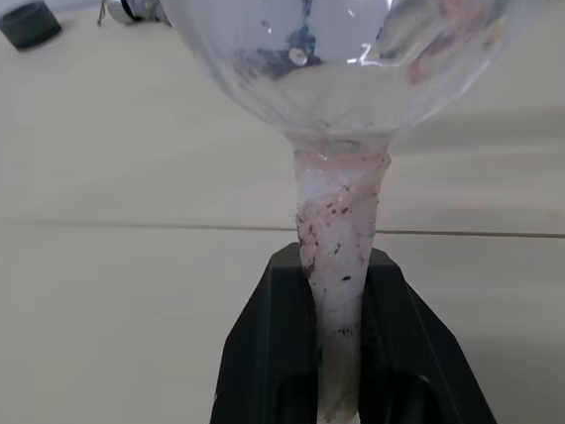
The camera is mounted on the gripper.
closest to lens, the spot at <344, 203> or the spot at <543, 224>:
spot at <344, 203>
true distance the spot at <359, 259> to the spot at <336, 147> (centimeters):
1.9
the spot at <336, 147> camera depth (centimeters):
6.5
